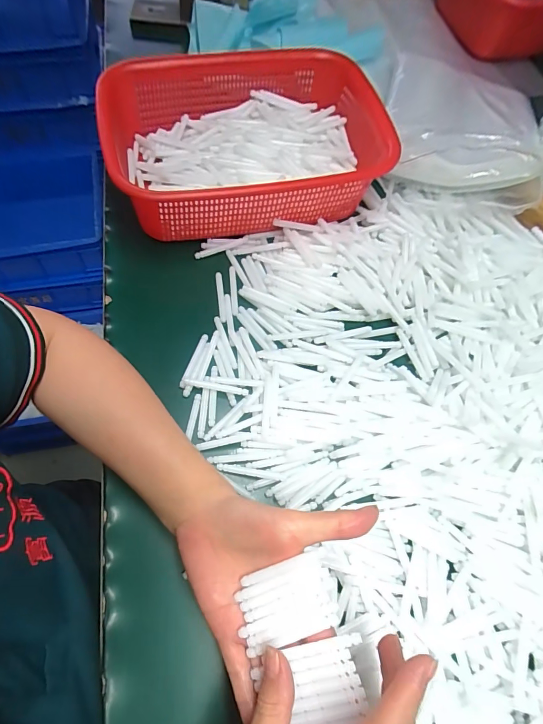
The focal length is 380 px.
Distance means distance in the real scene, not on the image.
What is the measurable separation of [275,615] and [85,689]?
0.423 feet

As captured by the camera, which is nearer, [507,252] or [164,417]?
[164,417]

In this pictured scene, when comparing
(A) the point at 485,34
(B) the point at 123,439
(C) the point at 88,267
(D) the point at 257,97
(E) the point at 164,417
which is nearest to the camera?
(B) the point at 123,439

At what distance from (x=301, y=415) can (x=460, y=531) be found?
6.10 inches

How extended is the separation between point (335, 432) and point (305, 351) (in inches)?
3.33

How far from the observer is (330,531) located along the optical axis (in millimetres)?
218

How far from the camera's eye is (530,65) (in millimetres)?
667

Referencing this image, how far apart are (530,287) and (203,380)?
334 mm

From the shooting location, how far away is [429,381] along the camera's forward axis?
14.57 inches

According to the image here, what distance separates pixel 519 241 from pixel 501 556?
320mm

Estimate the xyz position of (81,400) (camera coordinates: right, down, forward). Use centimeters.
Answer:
(-14.2, 3.1, 26.2)

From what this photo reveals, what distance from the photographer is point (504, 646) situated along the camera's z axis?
0.870ft

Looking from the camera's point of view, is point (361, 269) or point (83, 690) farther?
point (361, 269)

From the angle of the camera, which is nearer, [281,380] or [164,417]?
[164,417]

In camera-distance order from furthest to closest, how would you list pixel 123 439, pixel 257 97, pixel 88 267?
pixel 88 267
pixel 257 97
pixel 123 439

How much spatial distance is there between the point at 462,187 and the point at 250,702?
534mm

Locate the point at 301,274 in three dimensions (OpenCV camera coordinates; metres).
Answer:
(0.026, -0.083, 0.406)

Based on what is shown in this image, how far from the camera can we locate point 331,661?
7.73 inches

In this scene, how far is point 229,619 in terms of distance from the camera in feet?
0.70

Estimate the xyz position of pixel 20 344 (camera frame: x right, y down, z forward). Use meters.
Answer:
(-0.180, -0.011, 0.253)

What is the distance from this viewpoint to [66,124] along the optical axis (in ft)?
2.98

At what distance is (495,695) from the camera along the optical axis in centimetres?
24.9

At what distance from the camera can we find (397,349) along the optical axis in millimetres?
389
